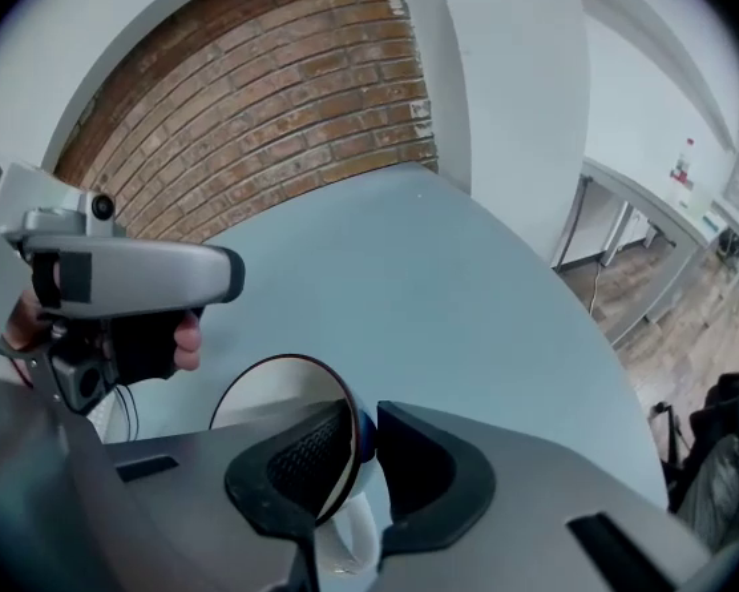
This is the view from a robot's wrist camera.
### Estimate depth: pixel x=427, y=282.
Roughly 23.5 centimetres.

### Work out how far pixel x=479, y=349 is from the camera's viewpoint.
Looks like 17.2 centimetres.

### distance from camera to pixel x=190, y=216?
Pixel x=190, y=216 sits about 52.6 centimetres away.

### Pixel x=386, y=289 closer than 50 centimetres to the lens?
yep

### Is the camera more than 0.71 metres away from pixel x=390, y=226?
nope

